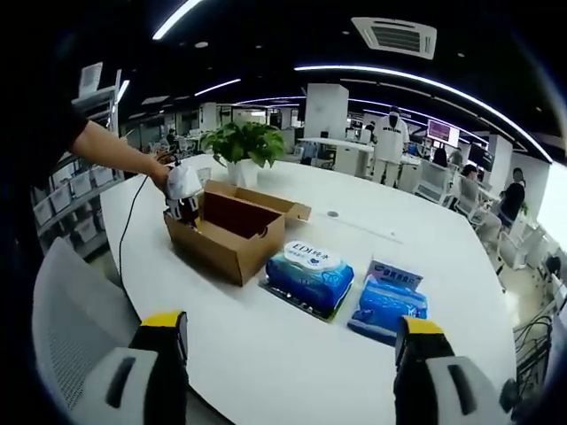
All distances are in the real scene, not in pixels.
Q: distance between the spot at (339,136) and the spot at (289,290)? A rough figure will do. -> 5.5 m
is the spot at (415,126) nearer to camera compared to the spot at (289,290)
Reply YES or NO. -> NO
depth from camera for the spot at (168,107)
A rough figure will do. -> 4.2 m
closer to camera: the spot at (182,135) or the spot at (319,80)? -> the spot at (319,80)
